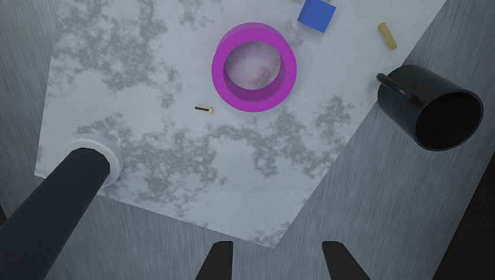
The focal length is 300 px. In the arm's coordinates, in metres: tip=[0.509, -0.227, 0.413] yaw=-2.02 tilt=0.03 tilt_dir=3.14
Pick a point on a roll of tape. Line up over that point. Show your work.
Roll of tape: pixel (264, 94)
Spot straight below the gripper: (251, 51)
Offset right in the picture: about 0.018 m
Offset up in the picture: about -0.050 m
Picture right, in the arm's axes = (cos(yaw), sin(yaw)) = (cos(-2.02), sin(-2.02)) = (-0.434, -0.901)
Picture up, in the arm's axes = (-sin(yaw), cos(yaw)) = (0.901, -0.434)
Move = offset right * picture right + offset up * picture up = 0.018 * (-0.434, -0.901) + (-0.050) * (0.901, -0.434) = (-0.053, 0.005) m
Target = tip + move = (0.509, -0.227) + (-0.053, 0.005) = (0.456, -0.222) m
Length of the move = sqrt((-0.053)^2 + 0.005^2) = 0.053 m
Lined up already (within 0.02 m)? 0.053 >= 0.02, so no
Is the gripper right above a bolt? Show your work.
Bolt: pixel (204, 109)
Spot straight below the gripper: (251, 51)
Offset right in the picture: about -0.066 m
Offset up in the picture: about -0.080 m
Picture right, in the arm's axes = (cos(yaw), sin(yaw)) = (cos(-2.02), sin(-2.02)) = (-0.434, -0.901)
Picture up, in the arm's axes = (-sin(yaw), cos(yaw)) = (0.901, -0.434)
Move = offset right * picture right + offset up * picture up = -0.066 * (-0.434, -0.901) + (-0.080) * (0.901, -0.434) = (-0.043, 0.094) m
Target = tip + move = (0.509, -0.227) + (-0.043, 0.094) = (0.466, -0.133) m
Length of the move = sqrt((-0.043)^2 + 0.094^2) = 0.103 m
Lined up (within 0.02 m)? 0.103 >= 0.02, so no
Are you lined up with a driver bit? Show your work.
Driver bit: pixel (387, 36)
Spot straight below the gripper: (251, 51)
Offset right in the picture: about 0.176 m
Offset up in the picture: about 0.022 m
Picture right, in the arm's axes = (cos(yaw), sin(yaw)) = (cos(-2.02), sin(-2.02)) = (-0.434, -0.901)
Picture up, in the arm's axes = (-sin(yaw), cos(yaw)) = (0.901, -0.434)
Move = offset right * picture right + offset up * picture up = 0.176 * (-0.434, -0.901) + 0.022 * (0.901, -0.434) = (-0.057, -0.168) m
Target = tip + move = (0.509, -0.227) + (-0.057, -0.168) = (0.452, -0.395) m
Length of the move = sqrt((-0.057)^2 + (-0.168)^2) = 0.177 m
Lined up (within 0.02 m)? 0.177 >= 0.02, so no
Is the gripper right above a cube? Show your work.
Cube: pixel (316, 14)
Spot straight below the gripper: (251, 51)
Offset right in the picture: about 0.075 m
Offset up in the picture: about 0.049 m
Picture right, in the arm's axes = (cos(yaw), sin(yaw)) = (cos(-2.02), sin(-2.02)) = (-0.434, -0.901)
Picture up, in the arm's axes = (-sin(yaw), cos(yaw)) = (0.901, -0.434)
Move = offset right * picture right + offset up * picture up = 0.075 * (-0.434, -0.901) + 0.049 * (0.901, -0.434) = (0.012, -0.089) m
Target = tip + move = (0.509, -0.227) + (0.012, -0.089) = (0.521, -0.316) m
Length of the move = sqrt(0.012^2 + (-0.089)^2) = 0.090 m
Lined up (within 0.02 m)? 0.090 >= 0.02, so no
